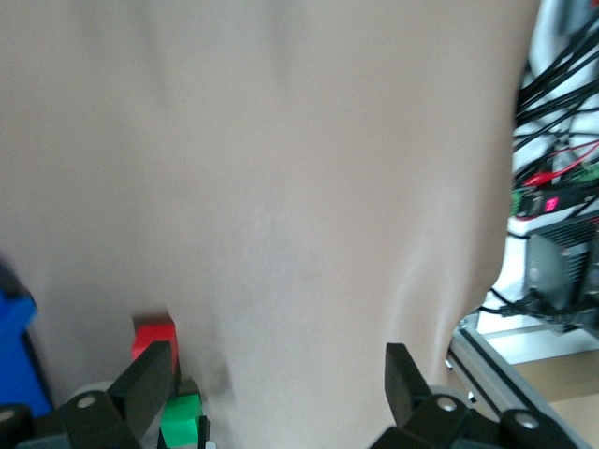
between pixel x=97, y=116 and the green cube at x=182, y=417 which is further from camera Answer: the green cube at x=182, y=417
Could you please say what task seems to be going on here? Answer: Possibly picking up or arranging coloured blocks
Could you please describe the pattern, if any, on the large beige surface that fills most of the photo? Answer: It is plain, with no printed pattern, and shows only soft creases and shading.
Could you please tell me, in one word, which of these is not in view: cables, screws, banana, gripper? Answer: Banana
